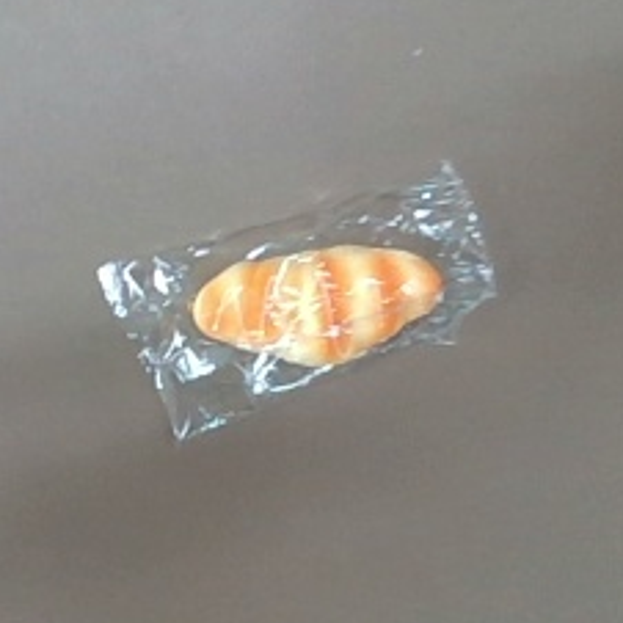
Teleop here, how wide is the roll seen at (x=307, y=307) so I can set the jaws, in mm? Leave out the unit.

66

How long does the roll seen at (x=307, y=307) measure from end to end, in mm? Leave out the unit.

136

